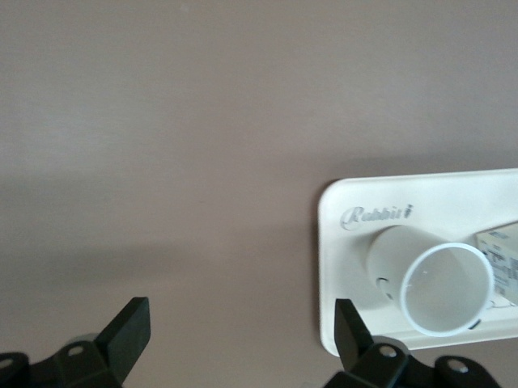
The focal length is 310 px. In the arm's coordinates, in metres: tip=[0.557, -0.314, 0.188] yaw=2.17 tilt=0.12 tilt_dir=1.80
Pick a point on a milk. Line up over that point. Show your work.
Milk: pixel (502, 260)
Going straight down, the gripper lands at: (233, 231)
Gap right in the image ~ 0.300 m
Gap up in the image ~ -0.039 m
Image right, in the arm's axes = (cos(yaw), sin(yaw)) = (cos(2.17), sin(2.17)) = (-0.564, 0.826)
Image up, in the arm's axes = (-sin(yaw), cos(yaw)) = (-0.826, -0.564)
Move = gap right * image right + gap up * image up = 0.300 * (-0.564, 0.826) + (-0.039) * (-0.826, -0.564) = (-0.137, 0.270) m
Target = tip + move = (0.557, -0.314) + (-0.137, 0.270) = (0.420, -0.044) m
Length of the move = sqrt((-0.137)**2 + 0.270**2) = 0.303 m
Lined up before the move (within 0.02 m)? 0.303 >= 0.02, so no
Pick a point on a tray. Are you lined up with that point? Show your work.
Tray: pixel (333, 242)
Going straight down, the gripper lands at: (233, 231)
Gap right in the image ~ 0.115 m
Gap up in the image ~ -0.018 m
Image right, in the arm's axes = (cos(yaw), sin(yaw)) = (cos(2.17), sin(2.17)) = (-0.564, 0.826)
Image up, in the arm's axes = (-sin(yaw), cos(yaw)) = (-0.826, -0.564)
Move = gap right * image right + gap up * image up = 0.115 * (-0.564, 0.826) + (-0.018) * (-0.826, -0.564) = (-0.050, 0.105) m
Target = tip + move = (0.557, -0.314) + (-0.050, 0.105) = (0.507, -0.209) m
Length of the move = sqrt((-0.050)**2 + 0.105**2) = 0.116 m
Lined up (within 0.02 m)? 0.116 >= 0.02, so no
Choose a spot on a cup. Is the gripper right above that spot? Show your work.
Cup: pixel (437, 284)
Going straight down, the gripper lands at: (233, 231)
Gap right in the image ~ 0.230 m
Gap up in the image ~ -0.067 m
Image right, in the arm's axes = (cos(yaw), sin(yaw)) = (cos(2.17), sin(2.17)) = (-0.564, 0.826)
Image up, in the arm's axes = (-sin(yaw), cos(yaw)) = (-0.826, -0.564)
Move = gap right * image right + gap up * image up = 0.230 * (-0.564, 0.826) + (-0.067) * (-0.826, -0.564) = (-0.074, 0.228) m
Target = tip + move = (0.557, -0.314) + (-0.074, 0.228) = (0.483, -0.086) m
Length of the move = sqrt((-0.074)**2 + 0.228**2) = 0.240 m
Lined up (within 0.02 m)? 0.240 >= 0.02, so no
